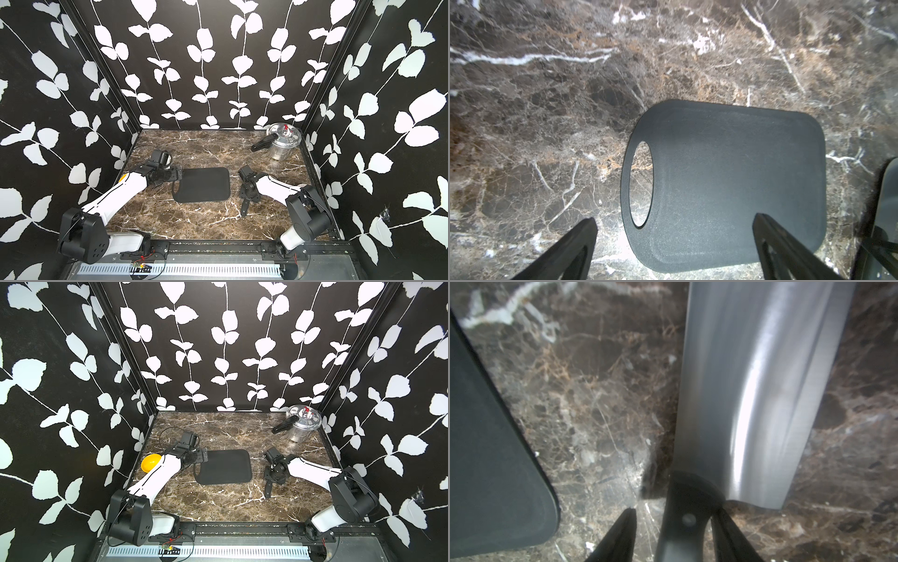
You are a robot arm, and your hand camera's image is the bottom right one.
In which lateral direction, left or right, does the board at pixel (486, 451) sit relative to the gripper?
left

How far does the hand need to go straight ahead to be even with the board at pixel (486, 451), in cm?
Approximately 2.0 centimeters.

